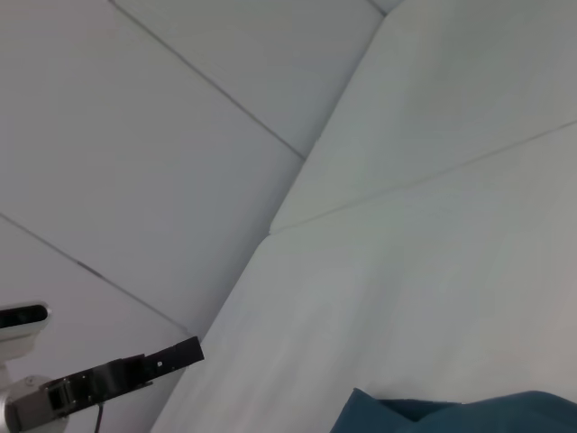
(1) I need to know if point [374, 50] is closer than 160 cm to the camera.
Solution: Yes.
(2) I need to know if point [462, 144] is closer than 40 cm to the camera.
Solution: No.
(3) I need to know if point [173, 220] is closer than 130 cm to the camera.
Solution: Yes.
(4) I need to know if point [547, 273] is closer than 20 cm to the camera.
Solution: No.
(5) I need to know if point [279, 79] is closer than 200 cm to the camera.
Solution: Yes.
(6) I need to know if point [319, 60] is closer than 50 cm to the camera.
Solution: No.
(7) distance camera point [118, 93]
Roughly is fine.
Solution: I'd say 93 cm.
